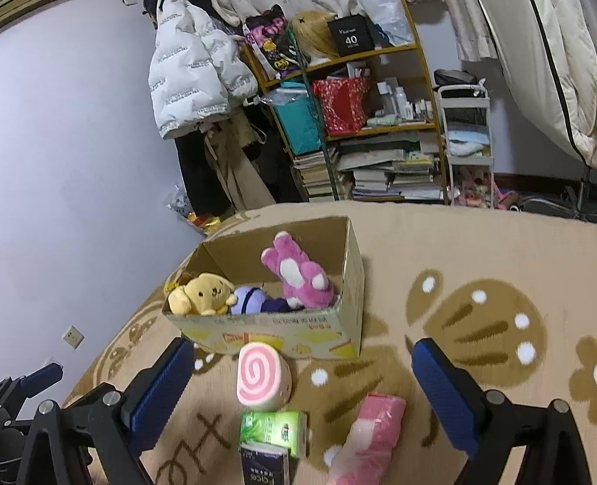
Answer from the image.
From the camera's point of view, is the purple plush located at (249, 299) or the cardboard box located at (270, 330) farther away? The purple plush.
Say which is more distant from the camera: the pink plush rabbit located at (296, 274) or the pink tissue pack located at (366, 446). The pink plush rabbit.
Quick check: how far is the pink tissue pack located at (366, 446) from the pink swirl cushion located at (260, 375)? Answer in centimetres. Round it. 14 cm.
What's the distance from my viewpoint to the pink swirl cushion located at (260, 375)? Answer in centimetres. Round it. 27 cm.
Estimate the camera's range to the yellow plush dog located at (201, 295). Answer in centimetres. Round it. 33 cm.
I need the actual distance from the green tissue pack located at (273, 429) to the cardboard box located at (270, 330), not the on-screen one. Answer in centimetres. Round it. 11 cm.
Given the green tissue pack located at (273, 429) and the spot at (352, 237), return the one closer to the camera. The green tissue pack located at (273, 429).
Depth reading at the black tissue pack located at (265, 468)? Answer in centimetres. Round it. 19 cm.
